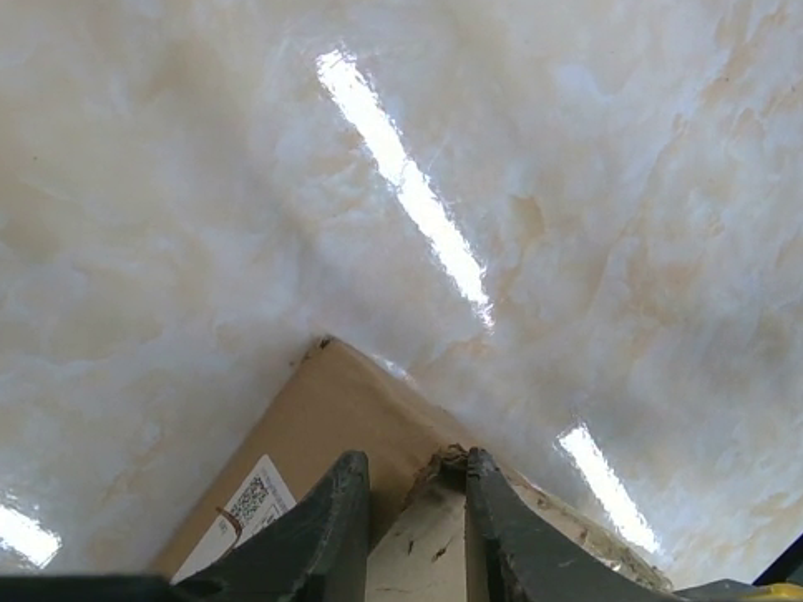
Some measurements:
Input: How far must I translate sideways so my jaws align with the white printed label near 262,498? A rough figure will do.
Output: Roughly 5 centimeters to the left.
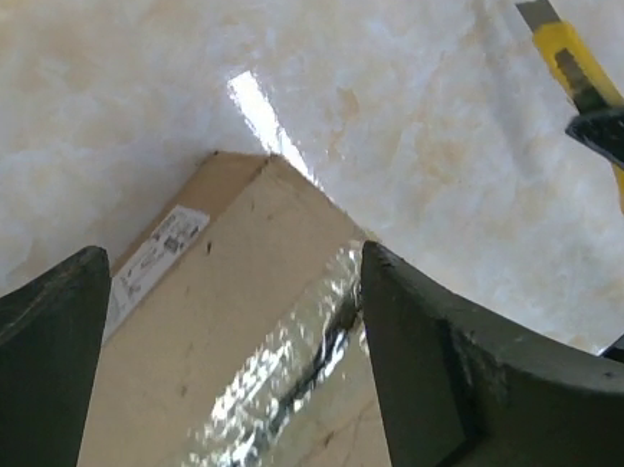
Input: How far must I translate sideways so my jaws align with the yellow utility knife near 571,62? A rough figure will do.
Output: Roughly 19 centimeters to the right.
